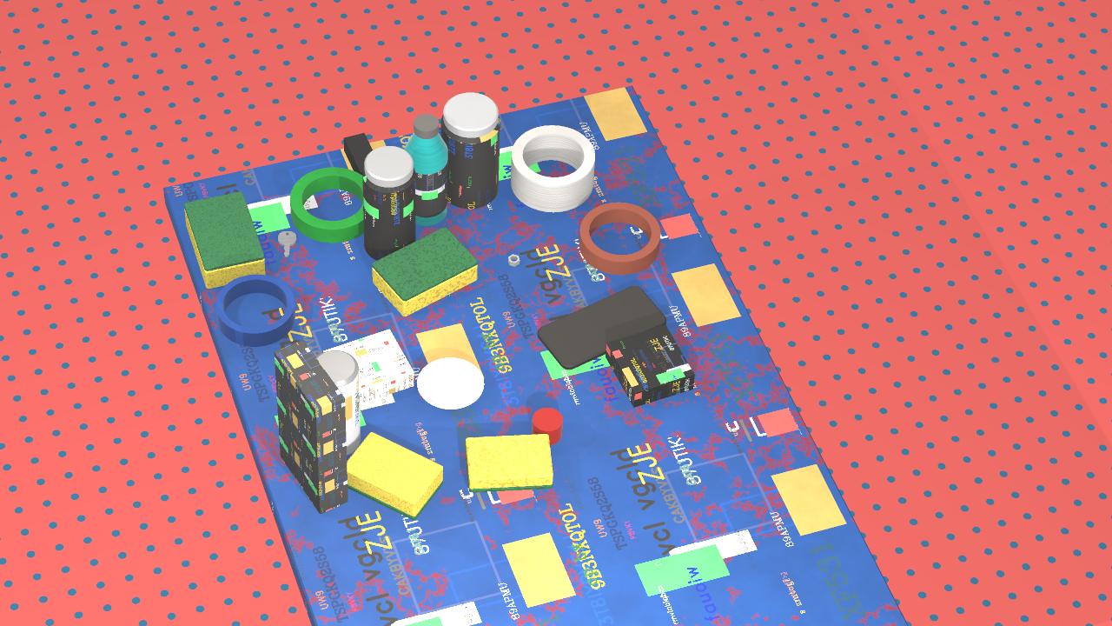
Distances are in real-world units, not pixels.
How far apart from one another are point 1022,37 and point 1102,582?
3.560 feet

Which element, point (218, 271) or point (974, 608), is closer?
point (218, 271)

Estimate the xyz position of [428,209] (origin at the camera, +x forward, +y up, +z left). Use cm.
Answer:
(342.1, 12.6, 15.5)

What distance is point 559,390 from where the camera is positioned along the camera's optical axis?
3280 mm

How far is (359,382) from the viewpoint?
324.1 centimetres

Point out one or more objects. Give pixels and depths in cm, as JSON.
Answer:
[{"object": "jar", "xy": [388, 201], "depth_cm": 331.1}]

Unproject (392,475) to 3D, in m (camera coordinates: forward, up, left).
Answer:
(3.149, -0.181, 0.183)

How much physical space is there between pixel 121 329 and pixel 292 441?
40.80 inches

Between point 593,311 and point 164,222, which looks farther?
point 164,222

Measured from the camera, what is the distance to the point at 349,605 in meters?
3.070

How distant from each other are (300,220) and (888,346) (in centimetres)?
109.2

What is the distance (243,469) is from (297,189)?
0.636 metres

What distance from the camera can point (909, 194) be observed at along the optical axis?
4.344m

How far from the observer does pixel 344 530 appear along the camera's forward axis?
3.136 metres

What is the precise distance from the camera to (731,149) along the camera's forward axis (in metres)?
4.394

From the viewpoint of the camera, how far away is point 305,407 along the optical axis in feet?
9.969

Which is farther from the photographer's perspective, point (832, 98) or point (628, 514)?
point (832, 98)

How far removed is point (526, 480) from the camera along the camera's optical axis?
10.395 ft
